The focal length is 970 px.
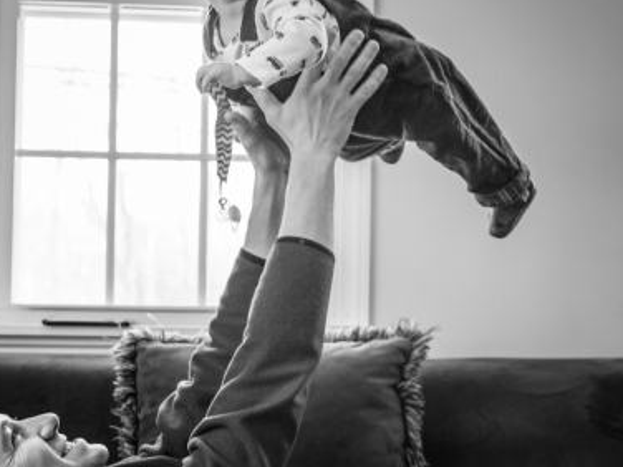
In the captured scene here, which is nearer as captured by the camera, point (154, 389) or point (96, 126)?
point (154, 389)

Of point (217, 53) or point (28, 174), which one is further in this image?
point (28, 174)

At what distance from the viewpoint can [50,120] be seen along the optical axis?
9.19ft

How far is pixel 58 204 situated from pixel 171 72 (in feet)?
1.67

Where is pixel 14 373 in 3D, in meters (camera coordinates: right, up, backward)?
(-0.71, -0.33, -2.29)

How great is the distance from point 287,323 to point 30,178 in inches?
70.6

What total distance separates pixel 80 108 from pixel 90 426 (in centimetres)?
101

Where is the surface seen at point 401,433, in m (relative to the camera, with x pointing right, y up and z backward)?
(0.19, -0.43, -2.11)

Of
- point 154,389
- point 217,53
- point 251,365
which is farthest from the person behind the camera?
point 154,389

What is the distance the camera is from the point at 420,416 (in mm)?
2147

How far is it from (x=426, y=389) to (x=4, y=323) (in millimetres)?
1216

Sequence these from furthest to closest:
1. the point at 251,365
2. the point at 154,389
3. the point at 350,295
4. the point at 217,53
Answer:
the point at 350,295 → the point at 154,389 → the point at 217,53 → the point at 251,365

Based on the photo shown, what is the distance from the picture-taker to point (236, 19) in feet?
5.05

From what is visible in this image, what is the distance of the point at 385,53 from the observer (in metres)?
1.49

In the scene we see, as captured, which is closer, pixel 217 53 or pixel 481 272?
pixel 217 53

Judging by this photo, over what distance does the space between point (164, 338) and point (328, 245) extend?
1.07 m

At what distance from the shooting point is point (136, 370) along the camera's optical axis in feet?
7.13

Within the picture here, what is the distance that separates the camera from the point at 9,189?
275 centimetres

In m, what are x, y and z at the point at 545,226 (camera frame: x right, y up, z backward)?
(0.68, 0.02, -2.84)

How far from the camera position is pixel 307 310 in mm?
1212

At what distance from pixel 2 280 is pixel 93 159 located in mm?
436

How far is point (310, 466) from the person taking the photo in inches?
78.6

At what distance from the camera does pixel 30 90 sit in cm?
280
